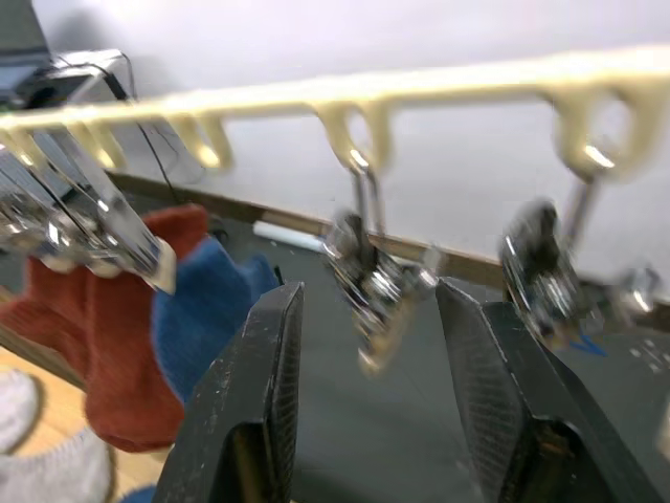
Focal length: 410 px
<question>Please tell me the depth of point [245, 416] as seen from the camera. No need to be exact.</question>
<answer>~6 cm</answer>
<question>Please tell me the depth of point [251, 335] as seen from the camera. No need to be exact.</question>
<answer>~7 cm</answer>
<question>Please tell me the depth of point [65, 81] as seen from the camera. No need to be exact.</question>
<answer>~87 cm</answer>
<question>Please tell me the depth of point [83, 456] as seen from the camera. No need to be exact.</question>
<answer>~29 cm</answer>
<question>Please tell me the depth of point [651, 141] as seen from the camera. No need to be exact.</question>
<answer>~9 cm</answer>
